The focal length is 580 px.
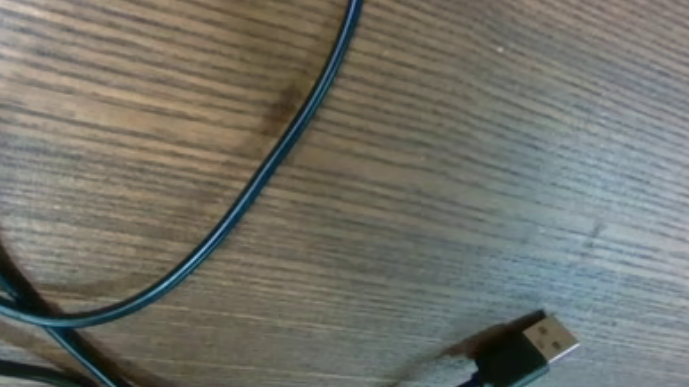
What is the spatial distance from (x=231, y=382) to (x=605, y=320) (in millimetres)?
121

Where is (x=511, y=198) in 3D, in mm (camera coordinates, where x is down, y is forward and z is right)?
(2, 163, 46)

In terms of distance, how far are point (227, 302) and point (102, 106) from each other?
0.180 feet

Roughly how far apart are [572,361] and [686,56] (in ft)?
0.320

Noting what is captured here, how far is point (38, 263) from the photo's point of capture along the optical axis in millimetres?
124

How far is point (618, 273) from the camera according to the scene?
0.608 ft

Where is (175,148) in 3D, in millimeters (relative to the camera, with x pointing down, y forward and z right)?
(-10, 128, -38)

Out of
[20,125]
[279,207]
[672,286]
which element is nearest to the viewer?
[20,125]

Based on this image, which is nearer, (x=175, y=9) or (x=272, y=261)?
(x=175, y=9)

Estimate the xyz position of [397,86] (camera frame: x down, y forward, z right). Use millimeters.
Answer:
(-26, 143, 12)

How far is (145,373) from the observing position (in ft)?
0.457

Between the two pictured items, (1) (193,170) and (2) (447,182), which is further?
(2) (447,182)

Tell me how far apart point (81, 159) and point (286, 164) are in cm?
4.6

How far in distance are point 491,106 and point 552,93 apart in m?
0.019

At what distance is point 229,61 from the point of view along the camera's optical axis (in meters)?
0.127

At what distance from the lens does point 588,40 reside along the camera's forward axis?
158 millimetres

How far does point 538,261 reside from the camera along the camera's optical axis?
0.566ft

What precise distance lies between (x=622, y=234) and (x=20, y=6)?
0.561ft

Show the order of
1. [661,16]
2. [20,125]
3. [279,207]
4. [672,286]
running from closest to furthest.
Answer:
[20,125] → [279,207] → [661,16] → [672,286]

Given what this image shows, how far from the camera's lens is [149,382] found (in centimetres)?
14.0

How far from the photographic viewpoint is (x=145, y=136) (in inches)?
4.92

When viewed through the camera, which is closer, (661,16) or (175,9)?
(175,9)

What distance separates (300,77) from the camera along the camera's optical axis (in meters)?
0.134
